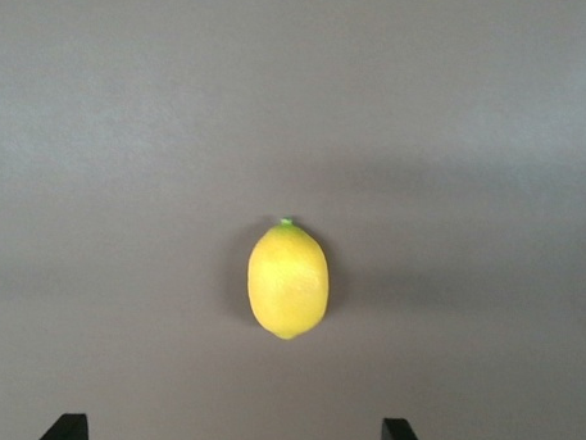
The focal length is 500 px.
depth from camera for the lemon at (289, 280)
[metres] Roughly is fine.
0.36
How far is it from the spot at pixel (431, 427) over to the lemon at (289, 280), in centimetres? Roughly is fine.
21
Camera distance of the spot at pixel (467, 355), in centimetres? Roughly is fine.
44
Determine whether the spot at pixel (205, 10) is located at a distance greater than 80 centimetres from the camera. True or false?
false
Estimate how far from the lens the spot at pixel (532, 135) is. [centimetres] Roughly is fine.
42
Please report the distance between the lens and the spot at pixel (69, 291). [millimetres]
408
